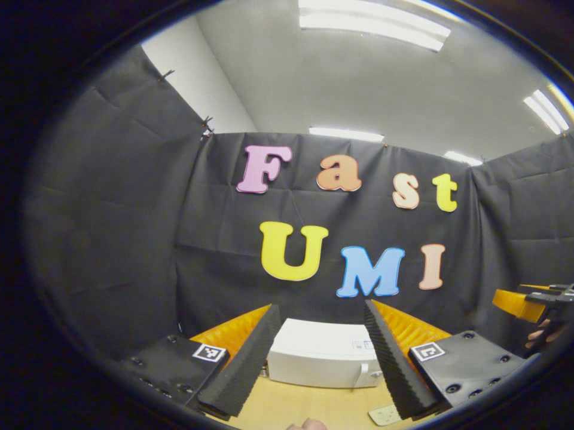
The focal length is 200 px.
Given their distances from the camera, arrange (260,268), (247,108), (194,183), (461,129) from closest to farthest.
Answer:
(260,268), (194,183), (461,129), (247,108)

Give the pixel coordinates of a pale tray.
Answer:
(383, 414)

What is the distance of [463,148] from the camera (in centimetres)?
207.6

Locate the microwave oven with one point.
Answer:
[320, 361]

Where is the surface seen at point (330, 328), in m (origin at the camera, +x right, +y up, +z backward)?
(0.165, -0.555, -0.668)

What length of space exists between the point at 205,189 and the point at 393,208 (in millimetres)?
1131

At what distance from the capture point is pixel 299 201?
1043mm

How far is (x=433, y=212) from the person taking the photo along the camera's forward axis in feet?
3.040

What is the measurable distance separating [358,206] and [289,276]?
0.566 metres

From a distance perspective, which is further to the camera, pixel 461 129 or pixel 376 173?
pixel 461 129

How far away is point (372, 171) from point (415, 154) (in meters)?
0.428

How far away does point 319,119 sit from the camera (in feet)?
9.079

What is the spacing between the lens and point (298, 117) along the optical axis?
9.284ft

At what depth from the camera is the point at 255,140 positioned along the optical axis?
1209 millimetres

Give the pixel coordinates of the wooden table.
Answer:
(308, 406)

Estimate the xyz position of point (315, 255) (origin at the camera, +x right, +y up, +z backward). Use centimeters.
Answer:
(14.4, -23.8, -94.3)

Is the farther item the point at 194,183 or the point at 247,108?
the point at 247,108

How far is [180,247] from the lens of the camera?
0.972m

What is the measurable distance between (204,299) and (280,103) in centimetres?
301.2

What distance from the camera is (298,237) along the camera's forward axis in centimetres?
97.8
